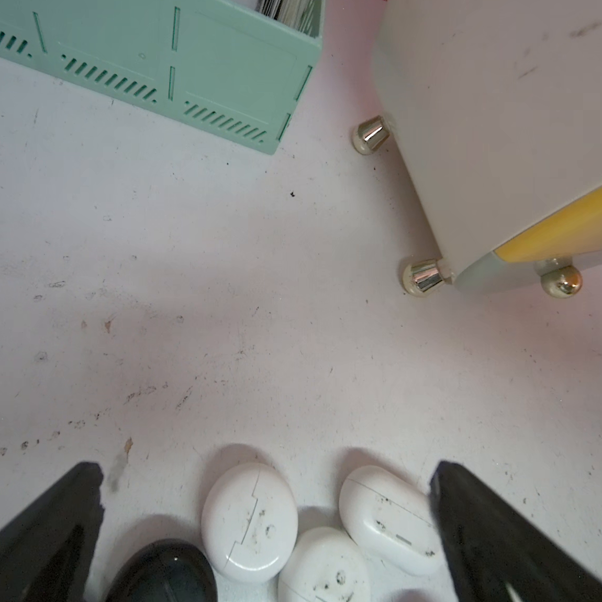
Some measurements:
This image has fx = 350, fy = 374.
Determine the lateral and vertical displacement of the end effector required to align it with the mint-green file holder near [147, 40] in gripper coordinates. left: 0.071 m, up: 0.115 m
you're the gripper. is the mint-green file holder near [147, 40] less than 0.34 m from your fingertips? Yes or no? yes
